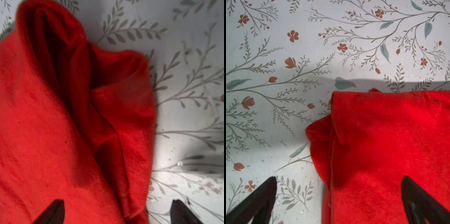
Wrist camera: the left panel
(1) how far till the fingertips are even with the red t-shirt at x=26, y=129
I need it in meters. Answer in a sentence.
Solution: The approach-axis offset between the TCP and the red t-shirt at x=26, y=129 is 0.048 m.
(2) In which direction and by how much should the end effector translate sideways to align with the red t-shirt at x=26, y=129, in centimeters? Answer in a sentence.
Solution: Laterally, the red t-shirt at x=26, y=129 lies away from the gripper tips by 7.4 cm left.
